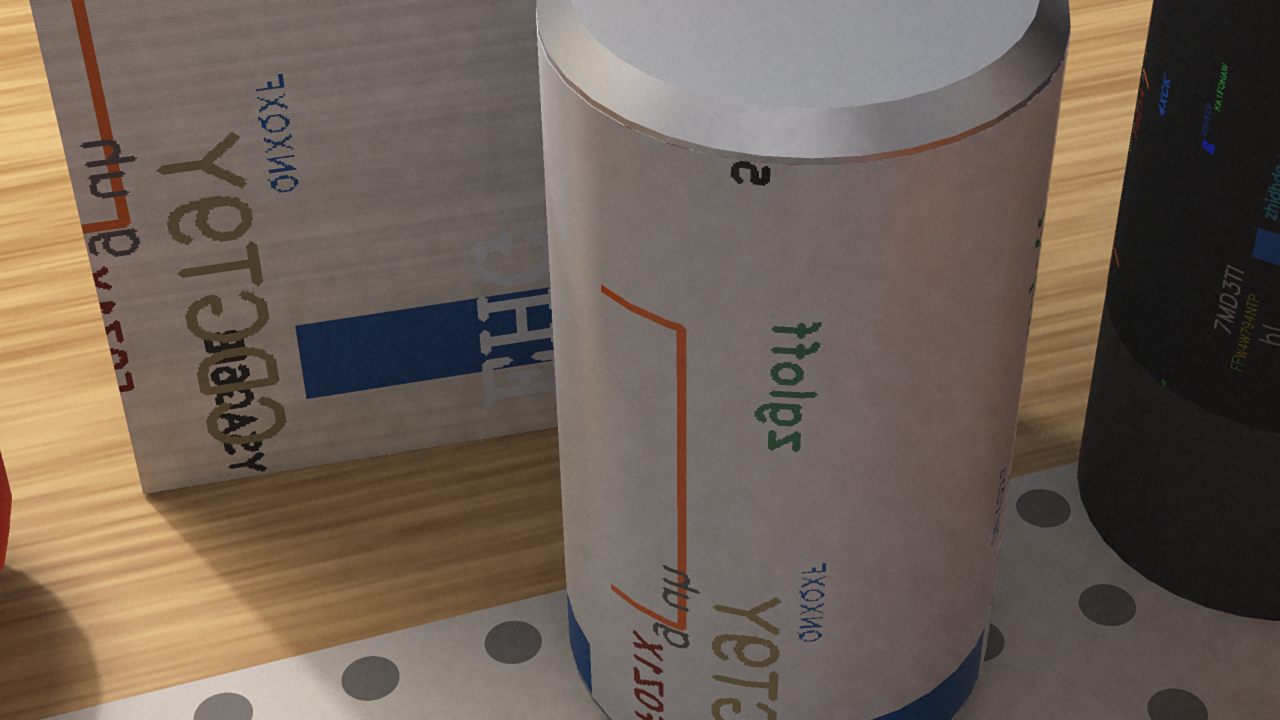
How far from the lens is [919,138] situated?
24.7cm

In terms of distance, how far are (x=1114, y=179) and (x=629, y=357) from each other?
19.4cm

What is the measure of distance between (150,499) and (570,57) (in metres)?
0.150

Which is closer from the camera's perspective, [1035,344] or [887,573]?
[887,573]

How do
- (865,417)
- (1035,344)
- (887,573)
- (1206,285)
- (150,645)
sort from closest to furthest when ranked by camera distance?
1. (865,417)
2. (887,573)
3. (1206,285)
4. (150,645)
5. (1035,344)

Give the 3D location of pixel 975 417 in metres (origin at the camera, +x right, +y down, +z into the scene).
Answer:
(0.044, 0.008, 0.284)

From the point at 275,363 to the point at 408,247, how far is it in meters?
0.031

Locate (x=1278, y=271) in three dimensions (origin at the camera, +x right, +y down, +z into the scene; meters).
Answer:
(0.090, -0.012, 0.306)

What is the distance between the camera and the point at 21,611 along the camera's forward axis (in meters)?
0.355

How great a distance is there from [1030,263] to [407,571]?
13.0 cm

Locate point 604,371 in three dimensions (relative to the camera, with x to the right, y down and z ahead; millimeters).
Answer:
(-5, 1, 282)

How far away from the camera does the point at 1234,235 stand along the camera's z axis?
1.006 feet

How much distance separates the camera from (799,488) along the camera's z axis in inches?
10.99

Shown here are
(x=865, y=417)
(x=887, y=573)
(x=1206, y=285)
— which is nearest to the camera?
(x=865, y=417)

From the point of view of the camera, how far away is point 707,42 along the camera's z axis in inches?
10.07

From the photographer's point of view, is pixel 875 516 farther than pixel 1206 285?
No

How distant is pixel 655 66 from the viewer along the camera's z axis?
0.828 ft

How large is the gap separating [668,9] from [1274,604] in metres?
0.153

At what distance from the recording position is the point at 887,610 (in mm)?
298

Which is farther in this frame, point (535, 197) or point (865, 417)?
point (535, 197)

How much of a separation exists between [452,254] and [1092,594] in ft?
0.387

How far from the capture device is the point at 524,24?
0.330m

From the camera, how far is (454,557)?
14.27 inches
